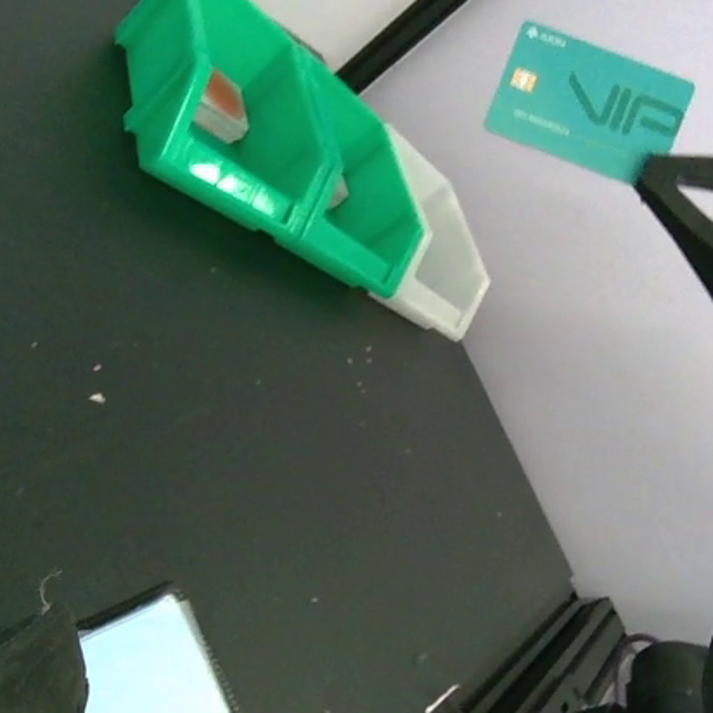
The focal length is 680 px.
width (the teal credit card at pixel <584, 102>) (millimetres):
49
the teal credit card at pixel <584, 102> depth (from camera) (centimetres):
30.5
